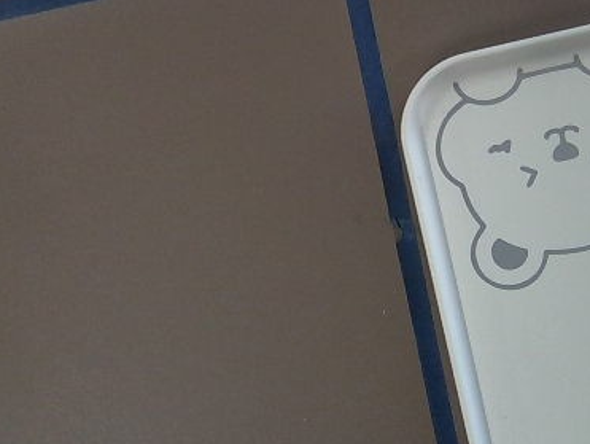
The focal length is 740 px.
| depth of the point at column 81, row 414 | 36.6 centimetres |
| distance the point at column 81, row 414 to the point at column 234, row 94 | 16.9 centimetres |
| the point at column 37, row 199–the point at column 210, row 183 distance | 8.1 centimetres |
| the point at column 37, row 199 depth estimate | 35.1 centimetres |
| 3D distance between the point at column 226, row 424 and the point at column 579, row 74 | 23.1 centimetres |
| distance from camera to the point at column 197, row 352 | 35.6 centimetres |
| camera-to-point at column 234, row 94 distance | 33.7 centimetres |
